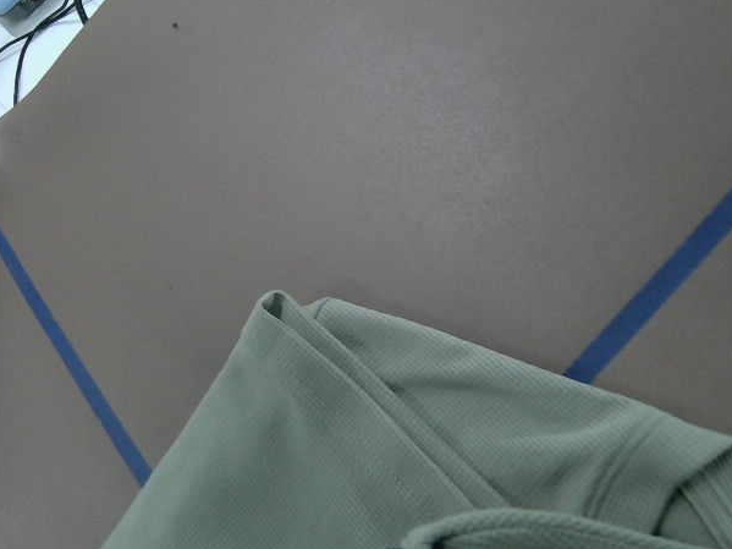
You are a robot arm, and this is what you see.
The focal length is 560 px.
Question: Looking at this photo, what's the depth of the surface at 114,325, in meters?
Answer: About 0.321 metres.

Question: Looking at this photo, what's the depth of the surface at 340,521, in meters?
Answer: About 0.239 metres.

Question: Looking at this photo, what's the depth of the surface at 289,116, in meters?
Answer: About 0.312 metres.

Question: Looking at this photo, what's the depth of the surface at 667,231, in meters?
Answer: About 0.224 metres.

